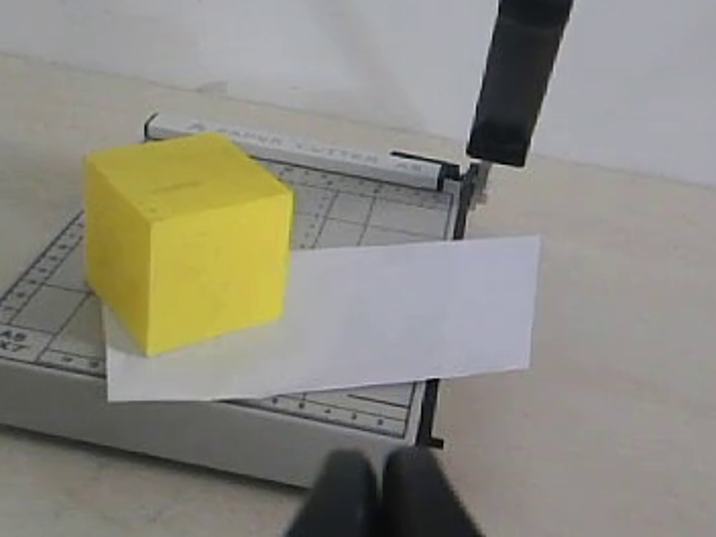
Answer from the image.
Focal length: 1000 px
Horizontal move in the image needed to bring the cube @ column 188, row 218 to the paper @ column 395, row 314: right.
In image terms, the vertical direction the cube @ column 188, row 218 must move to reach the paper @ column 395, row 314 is down.
